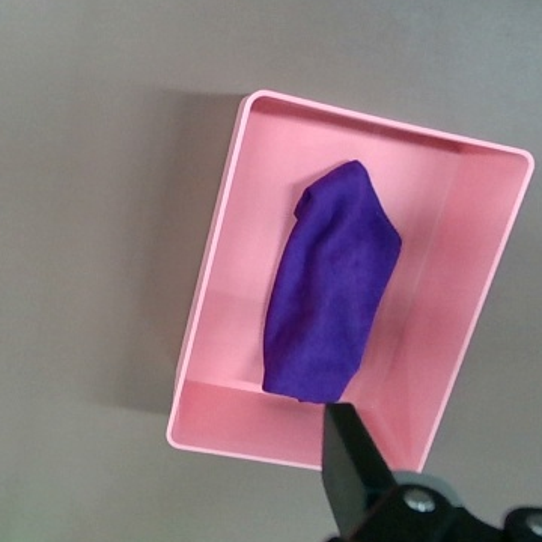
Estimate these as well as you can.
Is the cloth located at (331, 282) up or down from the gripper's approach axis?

Down.

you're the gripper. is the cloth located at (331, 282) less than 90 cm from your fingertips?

Yes.

